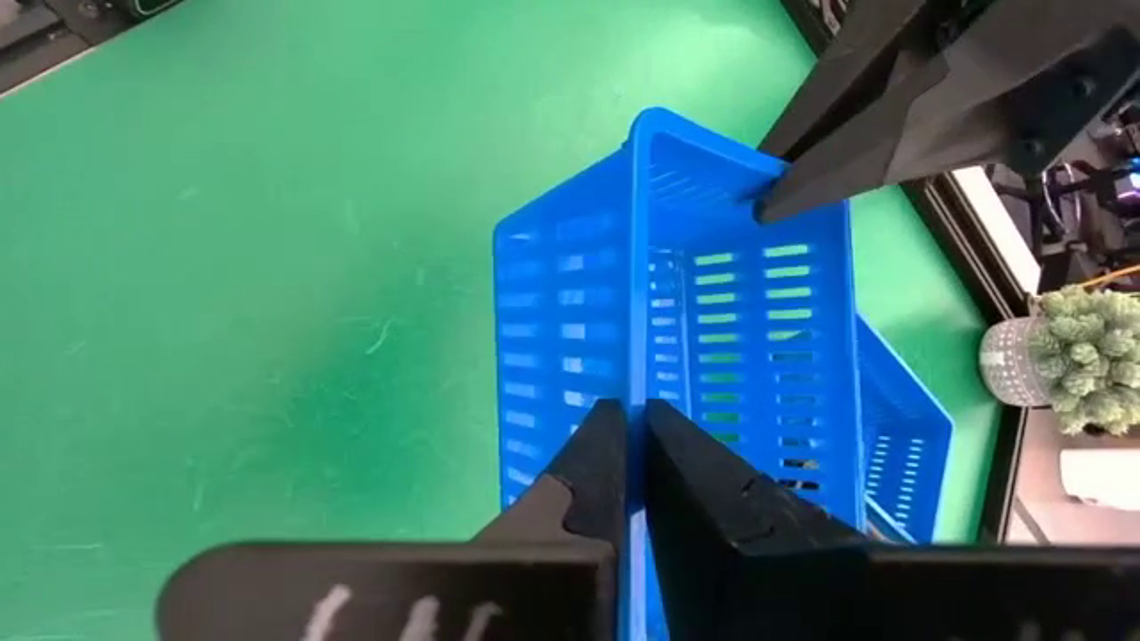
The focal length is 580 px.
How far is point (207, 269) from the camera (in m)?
0.24
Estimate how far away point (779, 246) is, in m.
0.18
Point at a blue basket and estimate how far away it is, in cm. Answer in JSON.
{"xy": [679, 303], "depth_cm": 19.7}
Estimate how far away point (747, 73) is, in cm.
47.3
